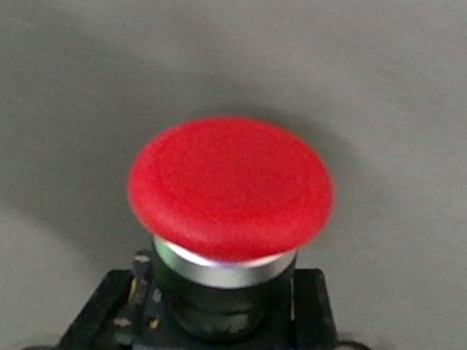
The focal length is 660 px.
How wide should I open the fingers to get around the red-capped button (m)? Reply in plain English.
Measured across, the red-capped button comes to 0.038 m.
